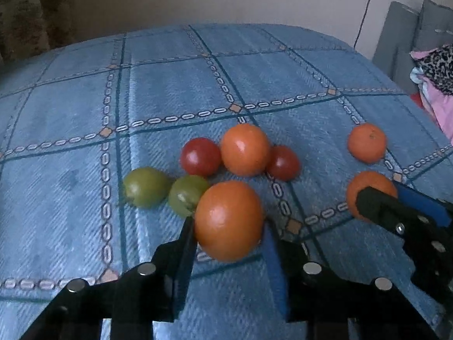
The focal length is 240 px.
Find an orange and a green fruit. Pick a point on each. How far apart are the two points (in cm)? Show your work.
Orange: pixel (229, 217), depth ≈ 10.7 cm
Green fruit: pixel (187, 189), depth ≈ 14.3 cm
Difference across the image ≈ 2.6 cm
Depth difference = 14.3 - 10.7 = 3.6 cm
Total distance = √(difference across the image² + depth difference²) = √(2.6² + 3.6²) = 4.4 cm
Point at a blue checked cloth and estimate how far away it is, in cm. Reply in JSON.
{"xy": [34, 152], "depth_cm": 17.0}
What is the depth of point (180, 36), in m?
0.358
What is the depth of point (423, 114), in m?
0.282
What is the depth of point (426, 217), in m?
0.087
